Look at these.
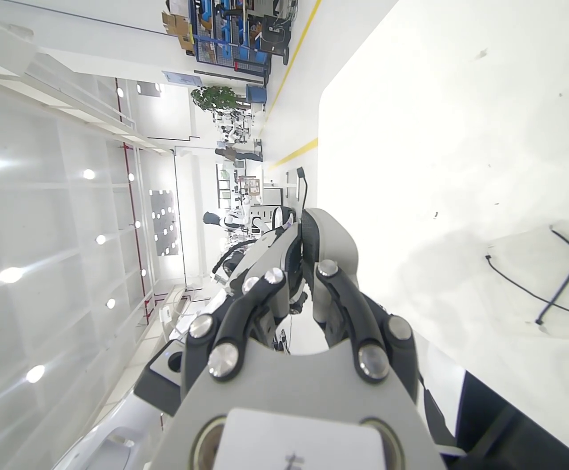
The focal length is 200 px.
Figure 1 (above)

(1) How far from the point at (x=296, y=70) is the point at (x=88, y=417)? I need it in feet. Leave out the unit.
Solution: 24.5
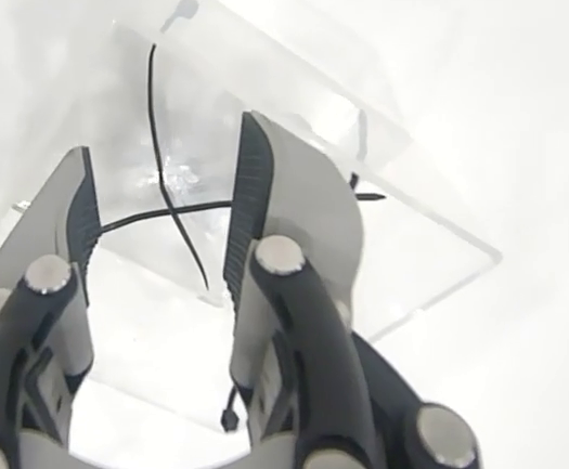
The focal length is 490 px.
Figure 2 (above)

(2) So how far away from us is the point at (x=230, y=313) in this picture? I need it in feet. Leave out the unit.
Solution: 0.6
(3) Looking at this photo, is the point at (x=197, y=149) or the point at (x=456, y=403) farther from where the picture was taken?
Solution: point at (x=456, y=403)
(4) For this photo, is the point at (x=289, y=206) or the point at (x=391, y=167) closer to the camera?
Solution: point at (x=289, y=206)
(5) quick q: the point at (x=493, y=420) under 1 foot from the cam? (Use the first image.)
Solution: no
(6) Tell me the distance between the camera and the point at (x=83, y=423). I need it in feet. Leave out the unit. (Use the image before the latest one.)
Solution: 12.3
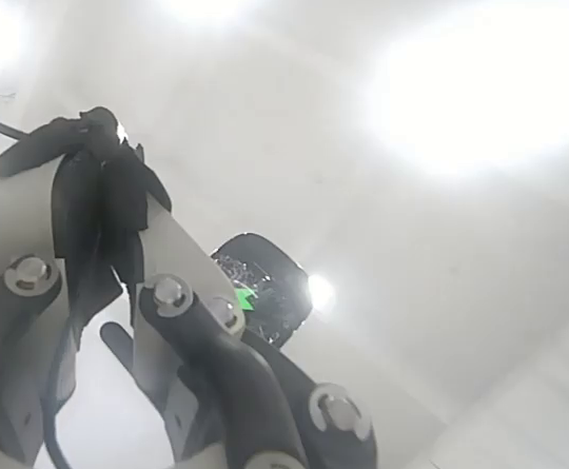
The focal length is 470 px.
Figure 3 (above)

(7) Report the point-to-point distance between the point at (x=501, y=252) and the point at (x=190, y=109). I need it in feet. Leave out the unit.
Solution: 10.1
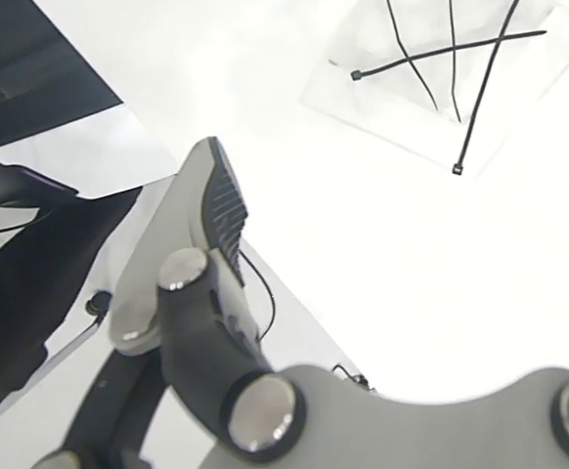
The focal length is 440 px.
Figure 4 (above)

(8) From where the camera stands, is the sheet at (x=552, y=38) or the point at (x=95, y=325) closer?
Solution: sheet at (x=552, y=38)
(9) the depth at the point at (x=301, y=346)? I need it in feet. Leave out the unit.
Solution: 5.4
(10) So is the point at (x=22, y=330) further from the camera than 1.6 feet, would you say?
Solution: yes
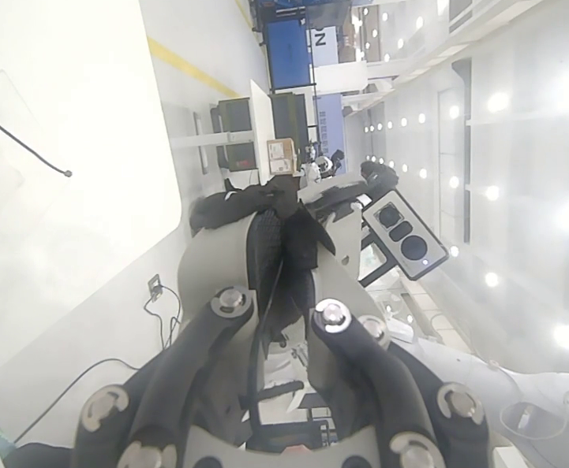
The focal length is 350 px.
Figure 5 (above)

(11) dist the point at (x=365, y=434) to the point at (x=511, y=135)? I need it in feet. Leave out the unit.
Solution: 18.6
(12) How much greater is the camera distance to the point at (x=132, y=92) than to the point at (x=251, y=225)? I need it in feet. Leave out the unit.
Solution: 1.3
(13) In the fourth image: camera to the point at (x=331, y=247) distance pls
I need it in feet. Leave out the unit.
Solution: 1.0
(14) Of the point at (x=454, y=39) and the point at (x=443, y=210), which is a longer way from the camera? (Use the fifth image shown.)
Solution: point at (x=443, y=210)
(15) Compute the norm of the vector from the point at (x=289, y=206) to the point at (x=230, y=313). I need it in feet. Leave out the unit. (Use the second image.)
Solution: 0.3
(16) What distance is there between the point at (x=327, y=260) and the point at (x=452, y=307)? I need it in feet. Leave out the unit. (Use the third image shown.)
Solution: 3.7
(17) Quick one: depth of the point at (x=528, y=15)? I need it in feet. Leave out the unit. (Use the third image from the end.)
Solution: 15.4
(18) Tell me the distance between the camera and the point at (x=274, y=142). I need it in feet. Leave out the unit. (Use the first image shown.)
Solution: 14.8
